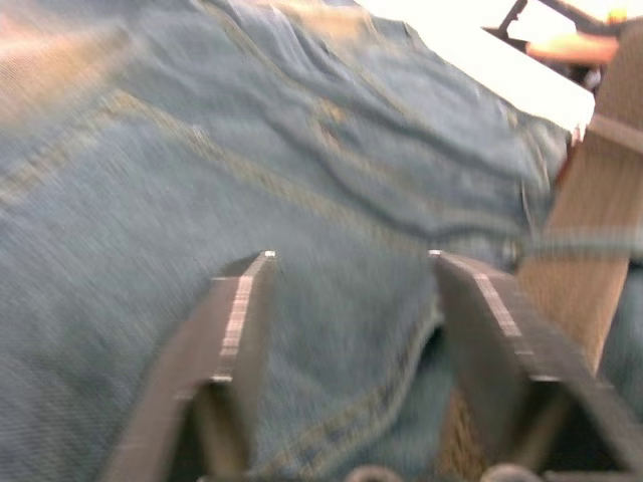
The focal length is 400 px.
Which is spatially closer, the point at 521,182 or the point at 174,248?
the point at 174,248

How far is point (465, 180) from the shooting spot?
0.781 ft

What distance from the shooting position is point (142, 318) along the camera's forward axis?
0.119m

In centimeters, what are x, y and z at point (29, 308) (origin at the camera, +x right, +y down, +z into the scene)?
(-8.2, 2.0, 11.0)

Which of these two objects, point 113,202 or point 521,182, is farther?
point 521,182

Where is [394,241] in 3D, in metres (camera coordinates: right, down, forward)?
(0.034, 0.001, 0.186)

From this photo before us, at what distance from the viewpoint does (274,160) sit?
0.642ft

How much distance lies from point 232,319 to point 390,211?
0.464 ft

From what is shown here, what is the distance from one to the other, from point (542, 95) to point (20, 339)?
526 millimetres

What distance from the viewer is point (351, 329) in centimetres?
14.6

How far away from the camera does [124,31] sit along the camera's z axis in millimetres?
214

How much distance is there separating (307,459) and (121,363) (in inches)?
2.32

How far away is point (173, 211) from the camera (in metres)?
0.152

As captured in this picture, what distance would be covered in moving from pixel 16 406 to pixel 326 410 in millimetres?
81

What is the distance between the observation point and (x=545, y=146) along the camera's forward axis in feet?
1.079

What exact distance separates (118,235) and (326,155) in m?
0.113

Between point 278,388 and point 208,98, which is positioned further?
point 208,98

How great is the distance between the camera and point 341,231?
0.179 metres

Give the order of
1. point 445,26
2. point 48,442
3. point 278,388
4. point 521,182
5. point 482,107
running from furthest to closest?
point 445,26
point 482,107
point 521,182
point 278,388
point 48,442

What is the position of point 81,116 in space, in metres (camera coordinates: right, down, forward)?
(-0.103, -0.052, 0.168)

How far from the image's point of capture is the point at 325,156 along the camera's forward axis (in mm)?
210

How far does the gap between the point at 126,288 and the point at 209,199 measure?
0.054 m

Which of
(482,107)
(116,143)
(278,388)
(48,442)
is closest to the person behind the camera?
(48,442)
